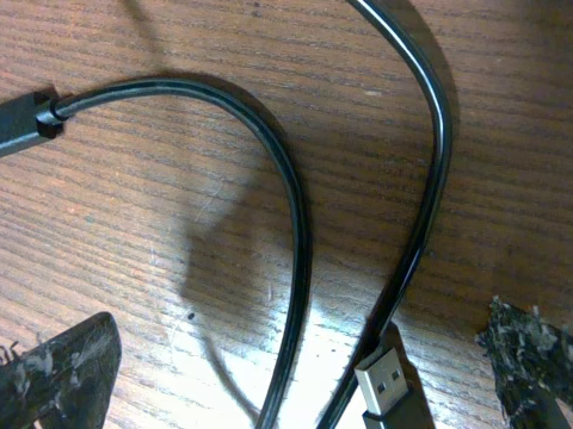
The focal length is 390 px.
Quick one: lateral offset from the jaws to the black USB plug located at (20, 123), in m? Answer in JSON. Use signs: + is right. -> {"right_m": -0.083}
How far should the end effector advance along its axis to be level with the black USB plug located at (20, 123), in m? Answer in JSON. -> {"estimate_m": 0.043}
